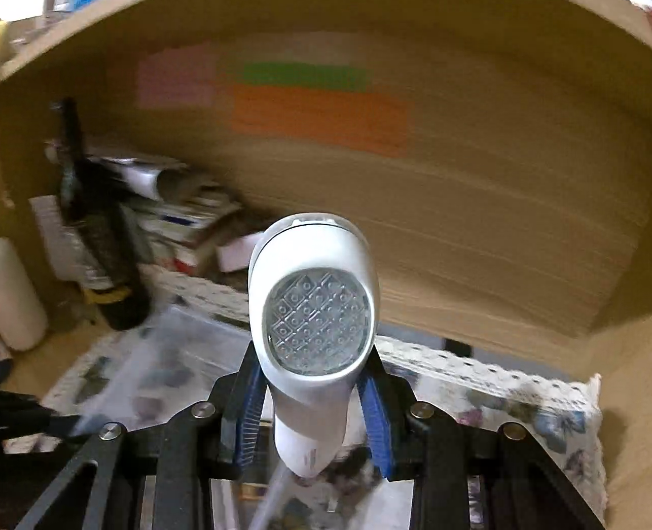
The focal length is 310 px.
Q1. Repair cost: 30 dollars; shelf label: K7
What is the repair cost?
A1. The repair cost is 30 dollars.

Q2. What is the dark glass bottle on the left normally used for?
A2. Holding a drink

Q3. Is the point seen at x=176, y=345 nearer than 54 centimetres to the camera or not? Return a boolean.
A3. true

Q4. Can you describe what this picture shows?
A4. A black gripper holds a white object with a round, textured clear face inside a wooden compartment, with a dark bottle, stacked papers and a lace-edged floral cloth behind it.

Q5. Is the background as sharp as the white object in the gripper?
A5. No, the background looks softer and blurrier than the white object.

